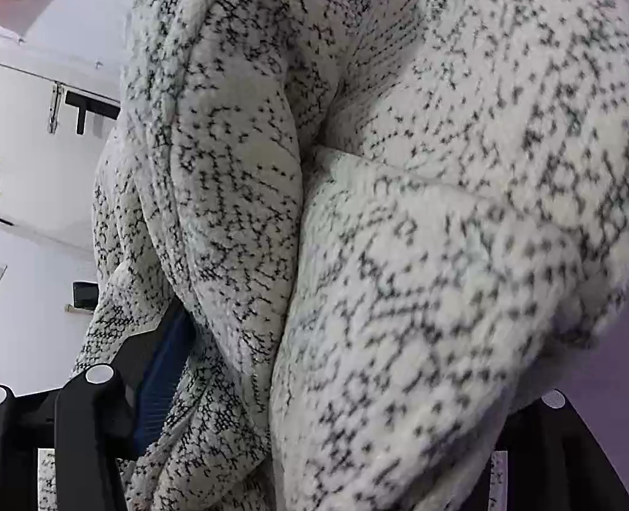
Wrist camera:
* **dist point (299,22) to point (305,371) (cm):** 7.6
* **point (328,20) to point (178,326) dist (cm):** 9.1
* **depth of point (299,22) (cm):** 7.3
